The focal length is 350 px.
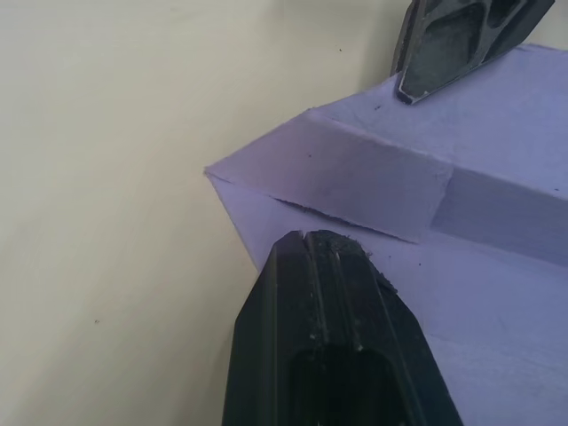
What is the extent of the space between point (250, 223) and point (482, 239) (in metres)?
0.067

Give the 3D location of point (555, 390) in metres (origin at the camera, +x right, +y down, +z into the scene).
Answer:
(0.066, 0.043, 0.084)

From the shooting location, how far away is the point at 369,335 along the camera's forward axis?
0.058m

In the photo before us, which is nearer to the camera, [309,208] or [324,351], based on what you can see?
[324,351]

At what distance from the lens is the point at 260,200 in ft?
0.331

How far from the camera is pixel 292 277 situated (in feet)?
0.217

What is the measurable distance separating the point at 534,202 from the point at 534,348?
37 millimetres

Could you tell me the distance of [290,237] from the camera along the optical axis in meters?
0.079

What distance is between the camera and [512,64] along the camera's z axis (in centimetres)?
9.7

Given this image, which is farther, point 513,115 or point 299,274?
point 513,115

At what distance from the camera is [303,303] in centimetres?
6.1

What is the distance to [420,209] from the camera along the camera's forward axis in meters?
0.095

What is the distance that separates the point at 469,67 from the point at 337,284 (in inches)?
2.64

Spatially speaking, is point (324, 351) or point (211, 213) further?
point (211, 213)

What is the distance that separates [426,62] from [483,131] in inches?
0.92

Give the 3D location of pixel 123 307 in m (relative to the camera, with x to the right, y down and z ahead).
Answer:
(-0.041, 0.024, 0.089)

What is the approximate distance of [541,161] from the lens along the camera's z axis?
90 mm

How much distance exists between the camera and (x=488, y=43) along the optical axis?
0.288 feet

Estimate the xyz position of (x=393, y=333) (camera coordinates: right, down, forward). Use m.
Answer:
(0.019, 0.021, 0.060)

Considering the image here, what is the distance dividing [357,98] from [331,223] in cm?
3.5
